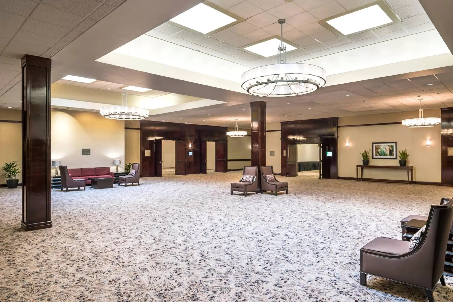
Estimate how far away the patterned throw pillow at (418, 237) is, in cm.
303.9
